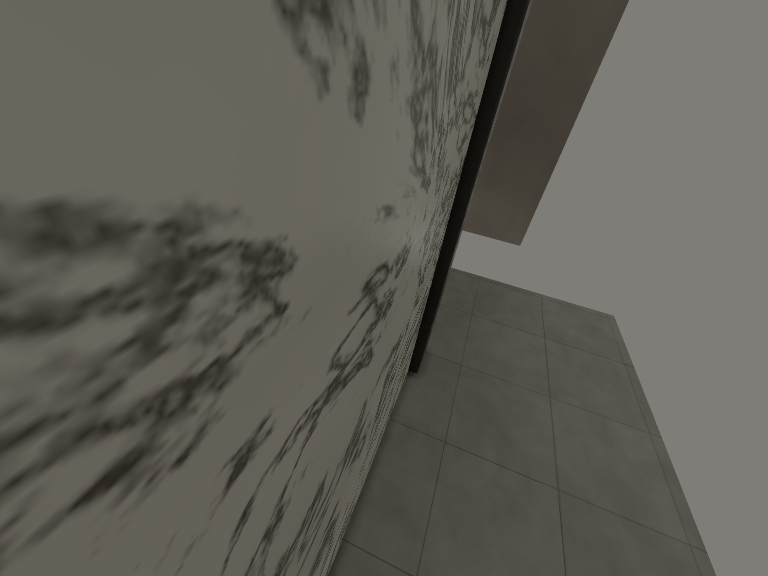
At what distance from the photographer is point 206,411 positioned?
0.140m

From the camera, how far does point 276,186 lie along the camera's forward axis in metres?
0.138

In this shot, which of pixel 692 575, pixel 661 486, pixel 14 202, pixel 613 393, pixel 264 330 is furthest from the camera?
pixel 613 393

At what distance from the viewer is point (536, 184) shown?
256.5cm

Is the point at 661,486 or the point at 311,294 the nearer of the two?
the point at 311,294

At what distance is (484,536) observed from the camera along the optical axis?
1034mm

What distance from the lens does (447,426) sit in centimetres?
133.5

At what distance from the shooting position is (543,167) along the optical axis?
8.147 ft

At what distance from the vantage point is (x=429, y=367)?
1.584 meters

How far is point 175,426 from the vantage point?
12.4cm

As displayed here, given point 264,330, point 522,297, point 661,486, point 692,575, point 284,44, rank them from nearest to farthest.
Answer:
point 284,44
point 264,330
point 692,575
point 661,486
point 522,297

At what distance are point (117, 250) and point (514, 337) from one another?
6.529ft

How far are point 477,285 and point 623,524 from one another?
4.760 feet

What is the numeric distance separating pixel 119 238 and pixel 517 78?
112.07 inches

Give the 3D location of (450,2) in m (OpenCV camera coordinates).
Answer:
(0.065, -0.280, 0.300)

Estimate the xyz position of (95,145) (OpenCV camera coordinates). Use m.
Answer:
(-0.067, -0.033, 0.072)

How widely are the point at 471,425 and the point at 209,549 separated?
4.422 feet

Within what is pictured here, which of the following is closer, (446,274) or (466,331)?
(446,274)

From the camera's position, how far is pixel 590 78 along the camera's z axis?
2.109 meters

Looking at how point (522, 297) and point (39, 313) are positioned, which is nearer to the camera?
point (39, 313)

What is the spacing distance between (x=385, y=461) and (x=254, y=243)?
1.261 meters

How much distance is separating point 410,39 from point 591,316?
7.854 feet

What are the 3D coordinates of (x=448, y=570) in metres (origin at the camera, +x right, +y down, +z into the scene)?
(0.201, 0.879, 0.952)
